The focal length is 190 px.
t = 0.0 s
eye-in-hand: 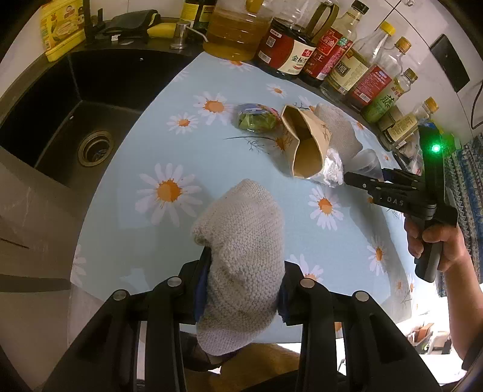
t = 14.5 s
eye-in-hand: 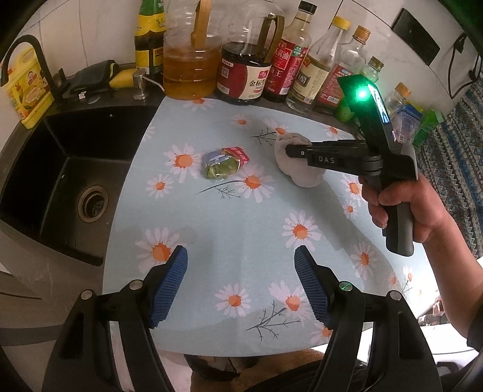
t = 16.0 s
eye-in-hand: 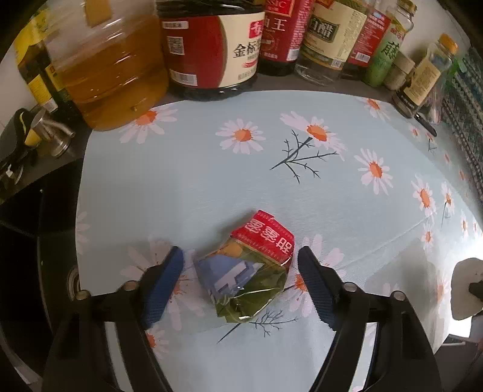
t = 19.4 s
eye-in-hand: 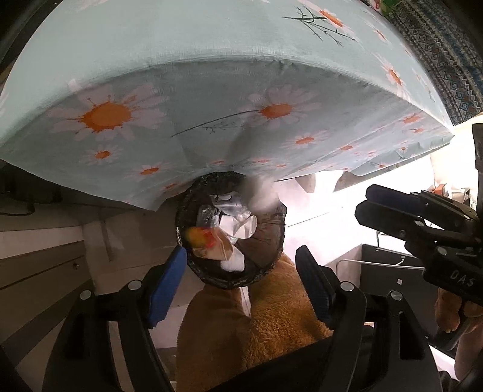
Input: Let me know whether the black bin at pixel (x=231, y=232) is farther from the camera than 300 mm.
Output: Yep
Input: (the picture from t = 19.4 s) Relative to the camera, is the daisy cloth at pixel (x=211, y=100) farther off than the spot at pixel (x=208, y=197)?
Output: Nope
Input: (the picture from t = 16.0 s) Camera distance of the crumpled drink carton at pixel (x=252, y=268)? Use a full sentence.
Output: Along the camera's viewing axis, the crumpled drink carton at pixel (x=252, y=268) is 100 mm out.
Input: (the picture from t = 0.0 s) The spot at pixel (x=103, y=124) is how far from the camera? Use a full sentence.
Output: Seen from the camera, the spot at pixel (x=103, y=124) lies at a depth of 361 mm.
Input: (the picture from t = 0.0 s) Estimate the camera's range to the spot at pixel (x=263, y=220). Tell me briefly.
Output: The spot at pixel (x=263, y=220) sits 99 mm from the camera.
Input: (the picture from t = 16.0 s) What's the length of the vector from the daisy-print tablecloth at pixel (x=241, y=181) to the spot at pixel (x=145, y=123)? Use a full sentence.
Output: A straight line from the daisy-print tablecloth at pixel (x=241, y=181) to the spot at pixel (x=145, y=123) would be 116 mm long.
